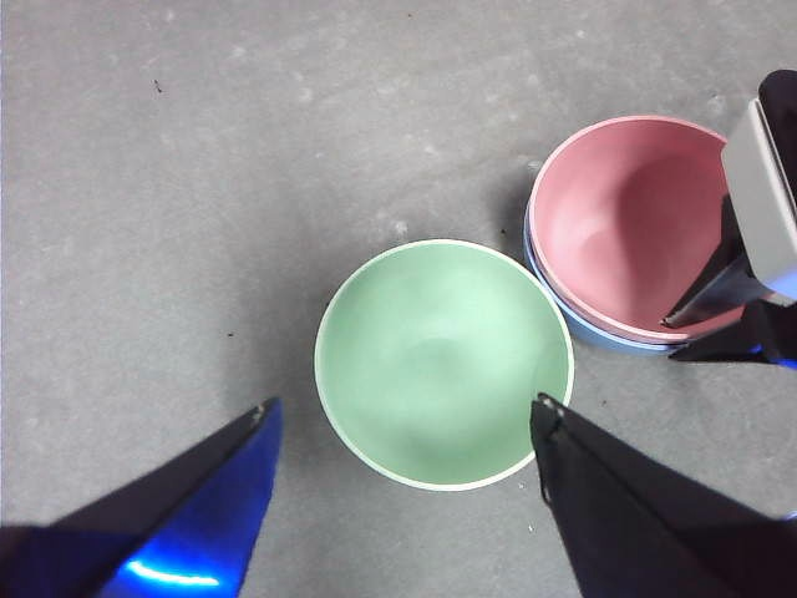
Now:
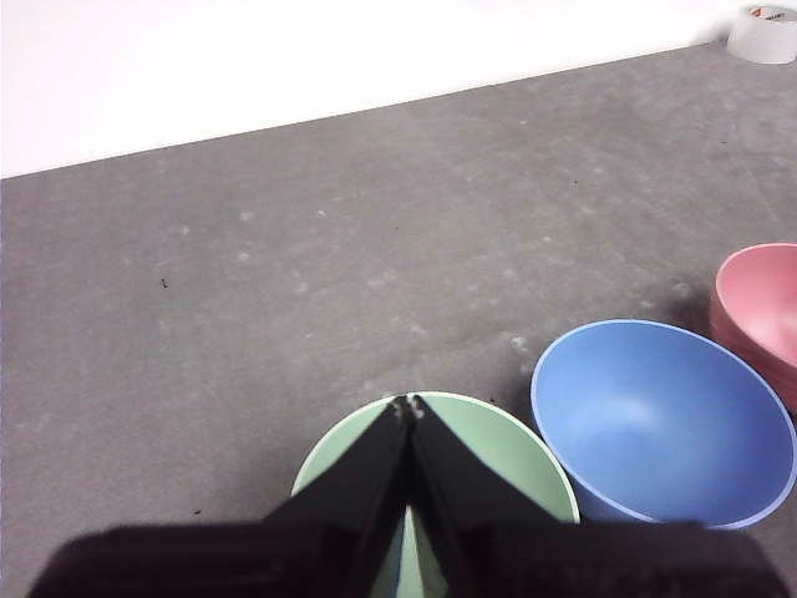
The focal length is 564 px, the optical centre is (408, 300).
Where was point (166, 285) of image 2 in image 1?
[160, 89]
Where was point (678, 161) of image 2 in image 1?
out of view
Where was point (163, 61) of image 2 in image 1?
out of view
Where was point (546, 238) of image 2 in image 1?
[579, 32]
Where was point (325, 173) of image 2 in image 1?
out of view
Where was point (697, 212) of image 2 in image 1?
[755, 1]
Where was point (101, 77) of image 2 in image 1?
out of view
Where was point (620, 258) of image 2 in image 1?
[658, 62]
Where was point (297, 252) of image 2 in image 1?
[298, 47]
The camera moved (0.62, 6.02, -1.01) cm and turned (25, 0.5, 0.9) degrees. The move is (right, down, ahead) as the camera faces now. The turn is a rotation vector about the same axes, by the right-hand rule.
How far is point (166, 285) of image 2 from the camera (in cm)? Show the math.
In image 1: (160, 89)
Lens distortion: small
Corrected for the turn = (160, 89) rotated by (-25, -0.5, -0.9) degrees = (168, 348)
Disparity in y = 348 - 285 = 63 px
Pixels from centre = 348 - 300 = 48 px
Depth = (focal length * move down - pixels from centre * move ahead) / disparity = (564 * 6.02 - 48 * (-1.01)) / 63 = (3395.28 - (-48.48)) / 63 = 3443.76 / 63 = 54.7 cm
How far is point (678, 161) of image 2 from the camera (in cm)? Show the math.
In image 1: out of view, so can't triangulate
Estimated depth ~ 70.3 cm
